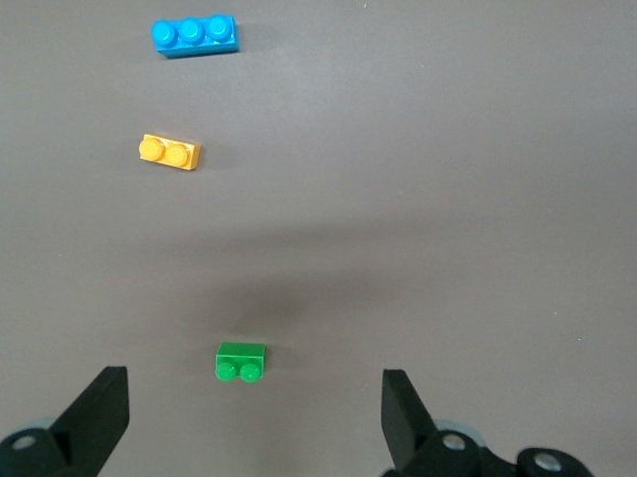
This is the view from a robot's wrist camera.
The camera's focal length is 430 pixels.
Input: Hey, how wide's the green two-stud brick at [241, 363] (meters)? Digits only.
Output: 0.064
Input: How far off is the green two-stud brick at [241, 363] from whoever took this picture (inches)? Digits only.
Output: 22.2
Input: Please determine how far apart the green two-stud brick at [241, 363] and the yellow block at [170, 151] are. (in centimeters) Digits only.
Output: 28.5
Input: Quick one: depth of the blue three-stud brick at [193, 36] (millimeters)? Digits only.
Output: 485
